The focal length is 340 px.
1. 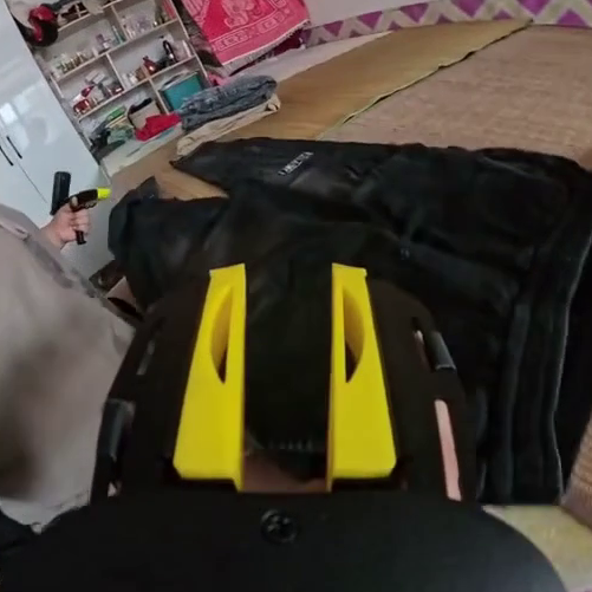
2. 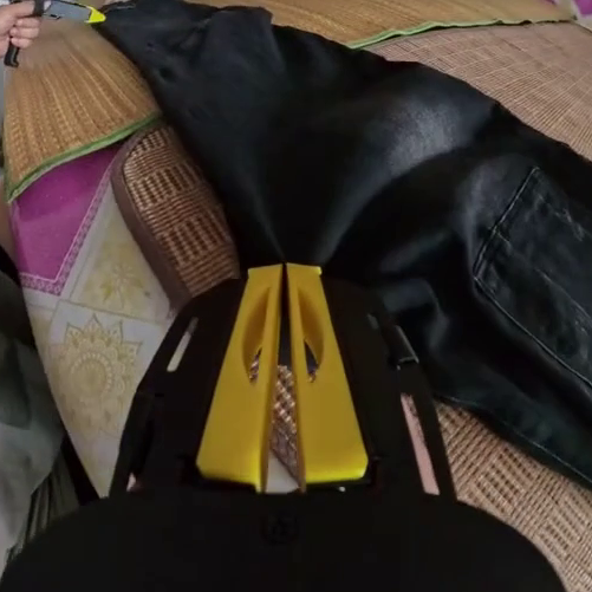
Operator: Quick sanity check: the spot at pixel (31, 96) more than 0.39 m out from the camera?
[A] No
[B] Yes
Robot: B
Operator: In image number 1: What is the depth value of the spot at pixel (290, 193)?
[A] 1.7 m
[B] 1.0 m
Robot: B
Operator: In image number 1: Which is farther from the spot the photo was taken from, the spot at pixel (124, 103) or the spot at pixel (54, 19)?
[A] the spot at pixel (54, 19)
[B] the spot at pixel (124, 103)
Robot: B
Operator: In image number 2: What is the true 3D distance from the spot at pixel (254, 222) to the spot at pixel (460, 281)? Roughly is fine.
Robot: 0.3 m
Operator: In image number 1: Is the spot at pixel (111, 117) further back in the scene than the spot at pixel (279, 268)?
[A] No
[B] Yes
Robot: B
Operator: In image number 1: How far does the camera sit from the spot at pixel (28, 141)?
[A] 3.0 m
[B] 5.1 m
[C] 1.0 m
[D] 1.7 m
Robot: A
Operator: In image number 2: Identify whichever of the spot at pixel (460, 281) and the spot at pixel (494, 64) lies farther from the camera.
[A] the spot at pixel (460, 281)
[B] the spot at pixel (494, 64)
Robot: B
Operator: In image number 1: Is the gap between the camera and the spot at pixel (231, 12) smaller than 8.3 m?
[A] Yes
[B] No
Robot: A
